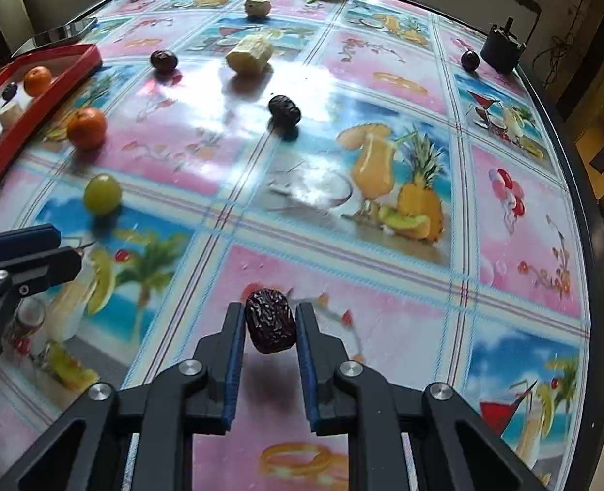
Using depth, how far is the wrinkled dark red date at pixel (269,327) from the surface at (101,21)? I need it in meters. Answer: 0.540
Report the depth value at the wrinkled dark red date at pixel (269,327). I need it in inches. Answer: 4.4
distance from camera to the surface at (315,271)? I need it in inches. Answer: 6.0
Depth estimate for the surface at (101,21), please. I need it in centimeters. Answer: 30.0
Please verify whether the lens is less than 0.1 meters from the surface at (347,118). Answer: nope
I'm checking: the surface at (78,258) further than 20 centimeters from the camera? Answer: nope
